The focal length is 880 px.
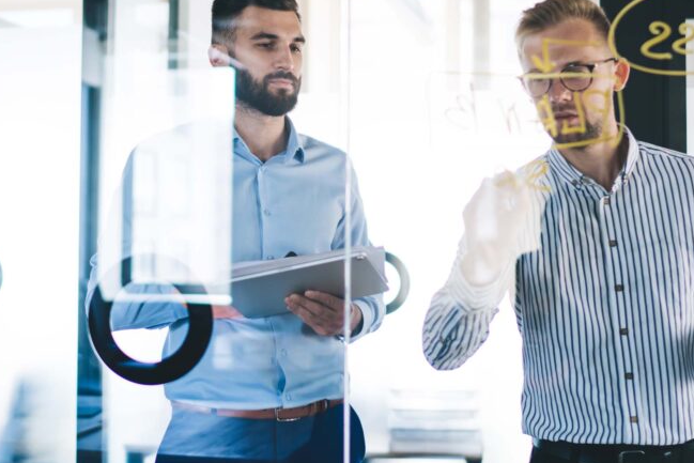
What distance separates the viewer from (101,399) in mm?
2258

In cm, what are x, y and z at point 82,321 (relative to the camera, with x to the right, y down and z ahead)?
(-68, 23, 227)

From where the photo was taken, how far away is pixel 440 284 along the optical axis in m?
2.03

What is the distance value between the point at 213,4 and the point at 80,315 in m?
0.87

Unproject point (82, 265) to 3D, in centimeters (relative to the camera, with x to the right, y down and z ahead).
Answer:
(-69, 9, 226)

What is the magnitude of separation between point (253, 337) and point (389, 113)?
2.06 feet

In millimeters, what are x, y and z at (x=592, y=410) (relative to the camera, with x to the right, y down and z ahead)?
(543, 394, 1967)

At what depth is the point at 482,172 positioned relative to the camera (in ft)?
6.54

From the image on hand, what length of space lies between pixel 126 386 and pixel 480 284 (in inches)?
36.5

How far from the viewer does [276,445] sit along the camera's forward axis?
2132mm

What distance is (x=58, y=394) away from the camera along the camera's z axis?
2.30 metres

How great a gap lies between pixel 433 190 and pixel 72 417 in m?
1.12

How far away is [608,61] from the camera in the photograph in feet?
6.42

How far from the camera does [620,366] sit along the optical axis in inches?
77.2

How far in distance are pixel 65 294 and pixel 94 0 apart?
772mm

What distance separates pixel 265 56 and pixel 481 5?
0.53 meters

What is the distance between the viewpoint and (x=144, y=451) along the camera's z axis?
2.22 meters

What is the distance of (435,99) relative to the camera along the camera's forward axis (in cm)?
199
